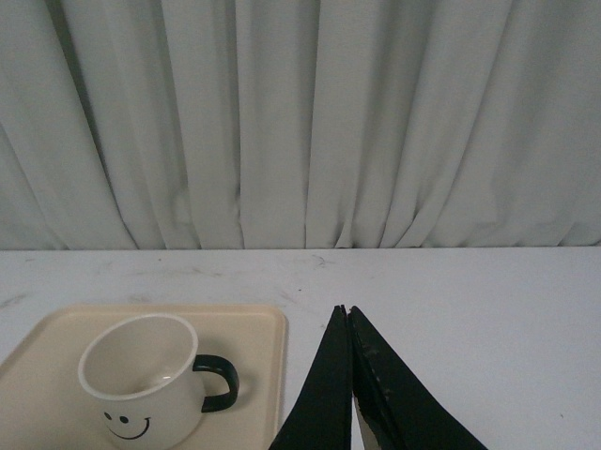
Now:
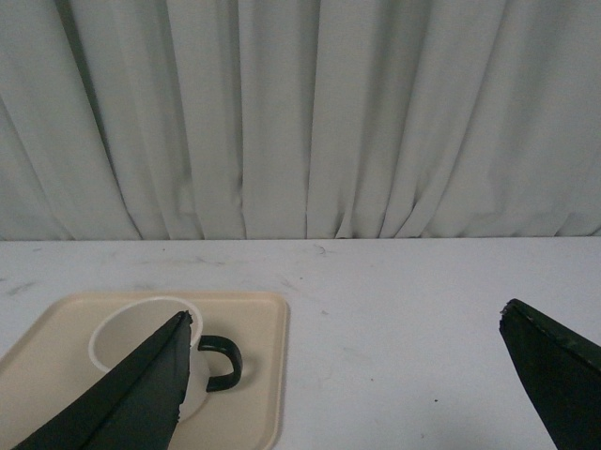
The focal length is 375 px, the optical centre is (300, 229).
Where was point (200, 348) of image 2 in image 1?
[195, 368]
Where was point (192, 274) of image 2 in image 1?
[189, 285]
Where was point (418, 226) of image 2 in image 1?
[419, 236]
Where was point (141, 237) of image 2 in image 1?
[136, 247]
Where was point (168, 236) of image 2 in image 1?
[164, 246]
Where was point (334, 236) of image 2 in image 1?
[334, 246]
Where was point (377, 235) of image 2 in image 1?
[378, 245]
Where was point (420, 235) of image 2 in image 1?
[421, 245]
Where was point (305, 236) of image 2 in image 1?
[304, 246]
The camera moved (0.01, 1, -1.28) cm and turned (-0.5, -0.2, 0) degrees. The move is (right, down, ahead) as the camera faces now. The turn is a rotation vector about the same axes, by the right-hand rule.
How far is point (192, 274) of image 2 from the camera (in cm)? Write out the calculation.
Match in image 1: (189, 285)
Lens distortion: small
Corrected for the turn = (189, 285) rotated by (0.5, 0.2, 0) degrees = (191, 282)
Parallax in y = 282 - 274 = 8 px, too small to triangulate
Depth ≈ 55.7 cm
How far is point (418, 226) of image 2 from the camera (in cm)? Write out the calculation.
Match in image 1: (419, 236)
Lens distortion: small
Corrected for the turn = (419, 236) rotated by (0.5, 0.2, 0) degrees = (420, 233)
Parallax in y = 233 - 226 = 7 px, too small to triangulate
Depth ≈ 61.4 cm
